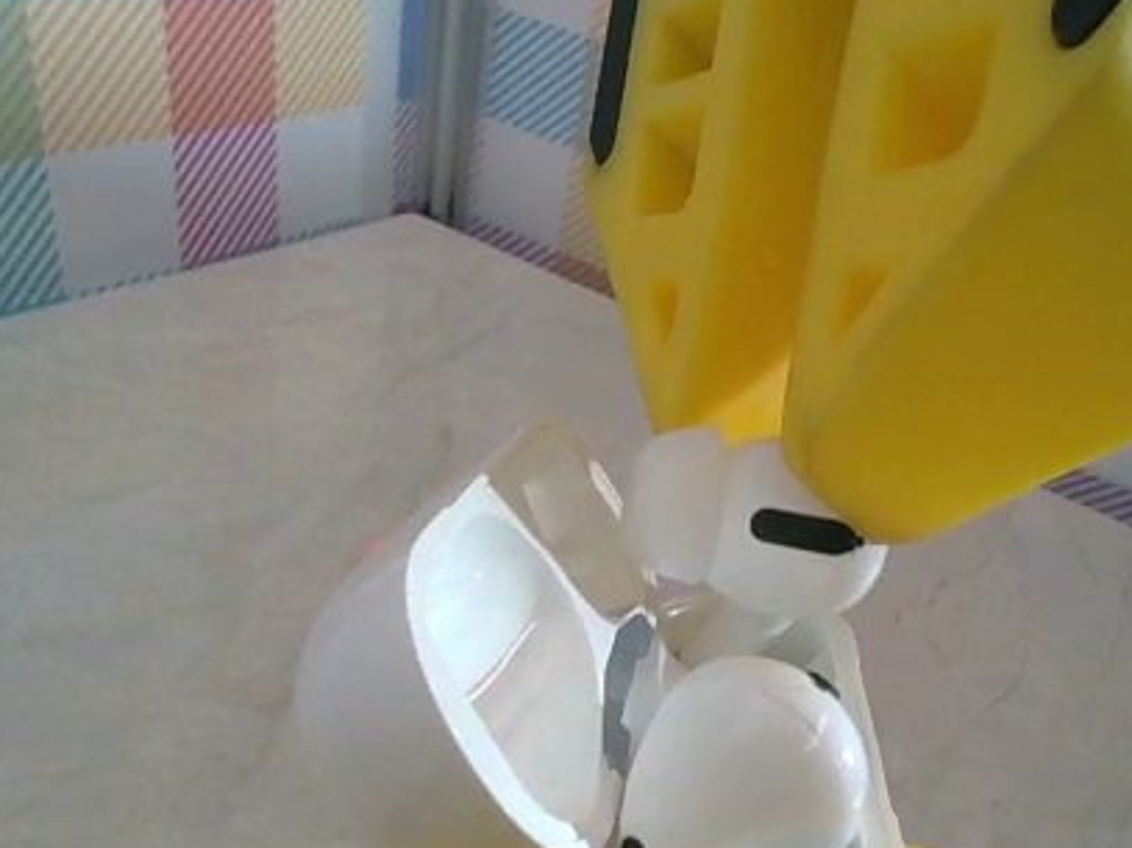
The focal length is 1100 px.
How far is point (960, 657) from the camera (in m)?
0.554
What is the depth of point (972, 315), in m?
0.072
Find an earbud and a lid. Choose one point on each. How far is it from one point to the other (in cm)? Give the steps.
Earbud: pixel (749, 777), depth ≈ 6.2 cm
Lid: pixel (482, 657), depth ≈ 6.4 cm
Gap across the image ≈ 1.7 cm
Depth gap = 6.4 - 6.2 = 0.2 cm
Total distance = √(gap across the image² + depth gap²) = √(1.7² + 0.2²) = 1.7 cm
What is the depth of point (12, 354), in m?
0.599
